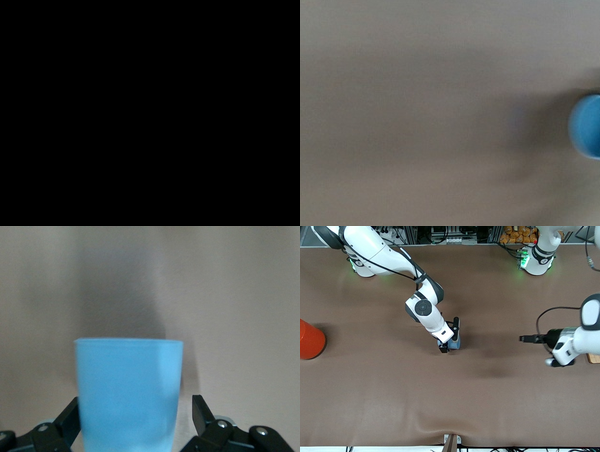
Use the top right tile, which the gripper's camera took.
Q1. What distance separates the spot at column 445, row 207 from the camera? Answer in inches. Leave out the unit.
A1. 18.1

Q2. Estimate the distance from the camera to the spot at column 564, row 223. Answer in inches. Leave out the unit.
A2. 22.4

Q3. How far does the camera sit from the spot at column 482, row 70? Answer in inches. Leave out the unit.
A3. 15.5

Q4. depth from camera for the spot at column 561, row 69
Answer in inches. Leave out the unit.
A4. 17.0

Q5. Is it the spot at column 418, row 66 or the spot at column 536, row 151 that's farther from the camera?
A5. spot at column 536, row 151

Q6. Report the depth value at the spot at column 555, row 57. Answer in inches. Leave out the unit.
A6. 16.5

